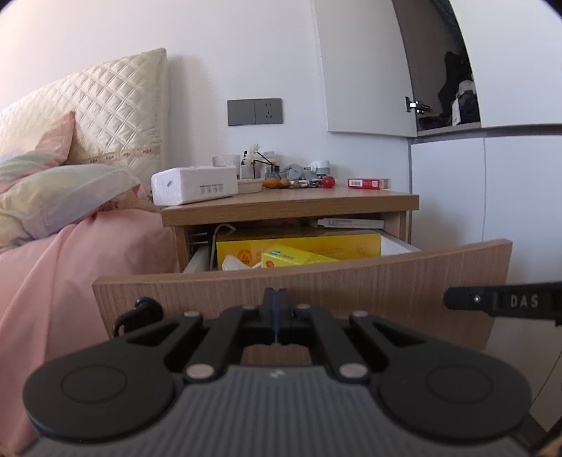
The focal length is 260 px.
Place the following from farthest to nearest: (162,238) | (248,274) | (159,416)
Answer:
(162,238)
(248,274)
(159,416)

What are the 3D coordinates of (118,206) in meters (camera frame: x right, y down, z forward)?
(-0.350, -0.059, 0.488)

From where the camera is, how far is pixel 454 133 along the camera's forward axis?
2.068 feet

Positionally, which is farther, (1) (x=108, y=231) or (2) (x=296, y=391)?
(1) (x=108, y=231)

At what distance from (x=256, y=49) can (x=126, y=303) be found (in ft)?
2.797

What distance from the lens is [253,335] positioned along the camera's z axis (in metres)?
0.098

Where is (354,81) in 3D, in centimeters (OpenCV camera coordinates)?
(25.5, -51.2, 74.2)

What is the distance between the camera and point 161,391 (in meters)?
0.048

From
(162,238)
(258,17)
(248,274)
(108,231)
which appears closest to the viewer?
(248,274)

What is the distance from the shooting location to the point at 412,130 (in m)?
0.801

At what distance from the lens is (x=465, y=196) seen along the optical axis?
0.598 m

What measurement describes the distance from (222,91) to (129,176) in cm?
43.7

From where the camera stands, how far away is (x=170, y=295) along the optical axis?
0.155m

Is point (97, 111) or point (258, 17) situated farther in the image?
point (258, 17)

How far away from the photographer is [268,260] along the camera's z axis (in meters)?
0.320

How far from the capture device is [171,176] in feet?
1.249

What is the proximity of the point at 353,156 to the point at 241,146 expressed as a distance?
1.214 feet

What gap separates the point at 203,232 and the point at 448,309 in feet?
1.180

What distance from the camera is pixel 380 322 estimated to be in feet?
0.282

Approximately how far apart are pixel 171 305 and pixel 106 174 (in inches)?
15.65

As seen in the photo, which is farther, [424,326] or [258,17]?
[258,17]

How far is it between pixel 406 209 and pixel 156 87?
2.317 ft

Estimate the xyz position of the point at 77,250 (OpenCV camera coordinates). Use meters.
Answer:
(-0.263, 0.022, 0.264)
